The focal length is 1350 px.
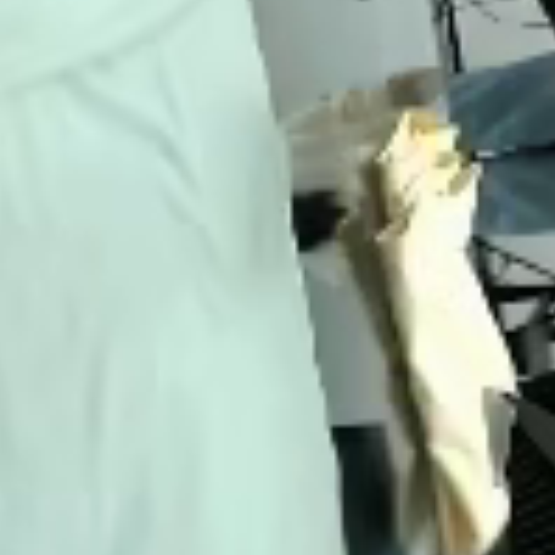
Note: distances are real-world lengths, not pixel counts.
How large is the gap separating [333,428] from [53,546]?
0.362 metres

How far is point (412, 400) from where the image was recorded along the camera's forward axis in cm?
101.6

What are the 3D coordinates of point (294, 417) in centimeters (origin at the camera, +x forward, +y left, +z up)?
(77.8, -0.9, -8.1)

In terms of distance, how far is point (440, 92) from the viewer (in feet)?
3.929

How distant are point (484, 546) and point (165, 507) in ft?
1.782

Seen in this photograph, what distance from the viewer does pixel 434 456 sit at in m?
1.049

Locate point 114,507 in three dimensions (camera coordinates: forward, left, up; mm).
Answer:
(562, 68, -96)

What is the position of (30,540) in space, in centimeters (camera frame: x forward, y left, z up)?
(49.7, 9.1, -9.8)

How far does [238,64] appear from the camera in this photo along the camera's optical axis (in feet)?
2.448

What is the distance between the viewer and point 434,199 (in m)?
1.036

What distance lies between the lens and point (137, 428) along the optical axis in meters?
0.585

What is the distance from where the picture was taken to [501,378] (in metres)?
1.146

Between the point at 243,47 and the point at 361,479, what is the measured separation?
306 mm

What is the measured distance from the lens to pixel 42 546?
50.3cm

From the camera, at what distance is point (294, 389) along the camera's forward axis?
0.781 meters

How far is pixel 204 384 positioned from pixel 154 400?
6.1cm
